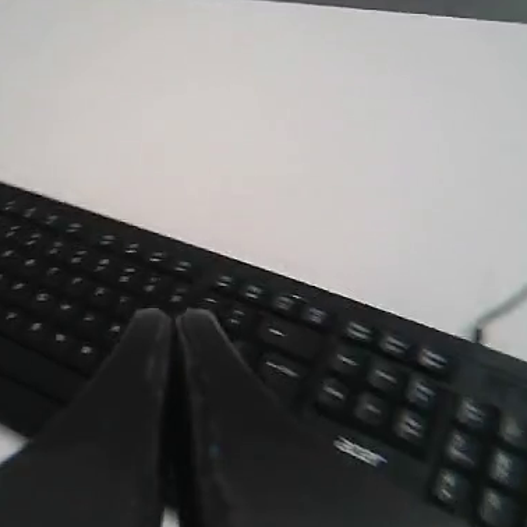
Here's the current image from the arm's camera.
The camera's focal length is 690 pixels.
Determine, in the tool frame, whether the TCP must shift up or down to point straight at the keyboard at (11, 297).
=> Down.
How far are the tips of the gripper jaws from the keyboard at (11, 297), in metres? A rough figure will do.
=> 0.33 m.
